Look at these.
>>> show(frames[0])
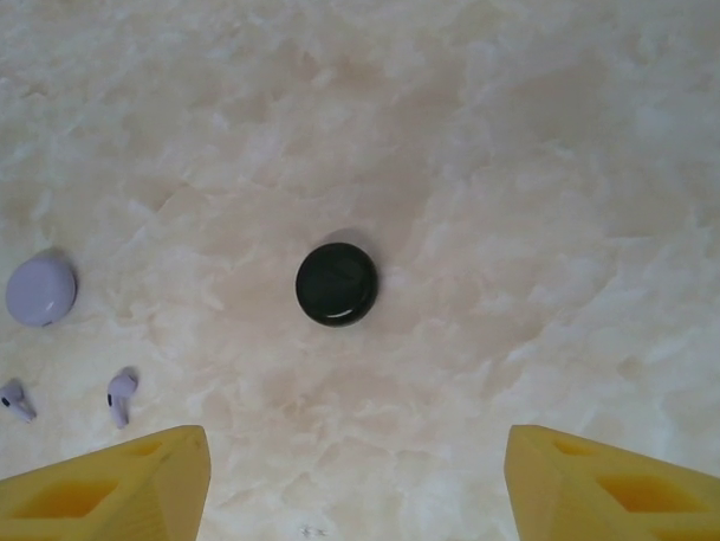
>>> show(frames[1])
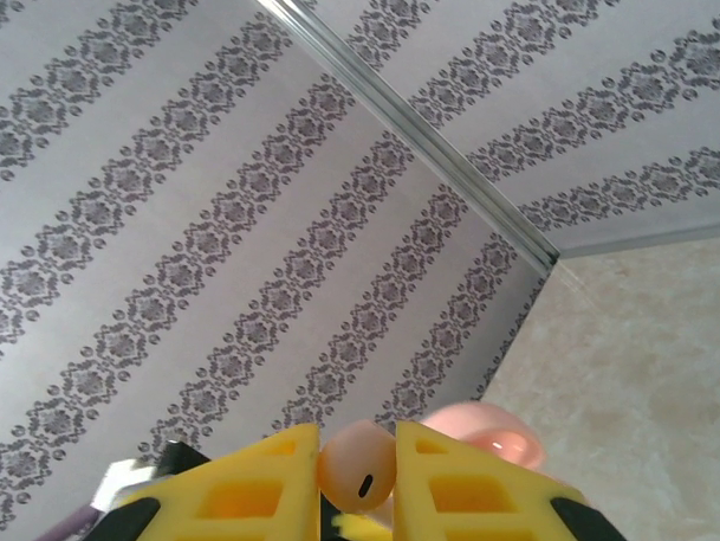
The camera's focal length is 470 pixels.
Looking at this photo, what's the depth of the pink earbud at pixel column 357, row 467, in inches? 3.2
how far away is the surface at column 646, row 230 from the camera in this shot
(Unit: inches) 27.1
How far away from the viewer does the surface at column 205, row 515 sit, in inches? 2.5
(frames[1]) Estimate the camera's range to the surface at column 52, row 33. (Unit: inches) 24.5
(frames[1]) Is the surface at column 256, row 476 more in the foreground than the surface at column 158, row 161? Yes.
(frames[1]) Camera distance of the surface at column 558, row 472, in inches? 21.0
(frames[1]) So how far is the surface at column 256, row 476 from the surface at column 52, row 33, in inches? 30.2
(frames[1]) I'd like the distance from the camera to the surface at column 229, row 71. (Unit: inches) 27.7
